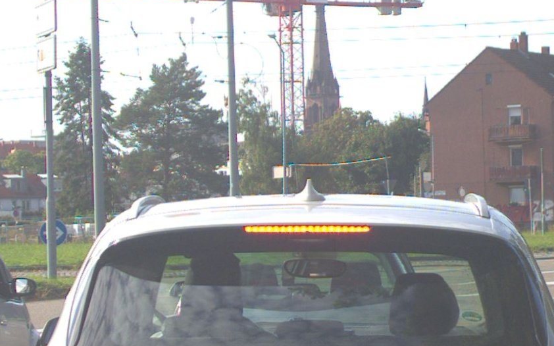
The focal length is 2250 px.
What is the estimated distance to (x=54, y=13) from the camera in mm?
39253

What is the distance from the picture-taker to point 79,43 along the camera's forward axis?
123 feet

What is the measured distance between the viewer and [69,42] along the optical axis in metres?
38.3

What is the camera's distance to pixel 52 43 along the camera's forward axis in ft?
128

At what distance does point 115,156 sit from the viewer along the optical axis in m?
71.1

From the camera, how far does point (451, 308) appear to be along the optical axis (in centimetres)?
582
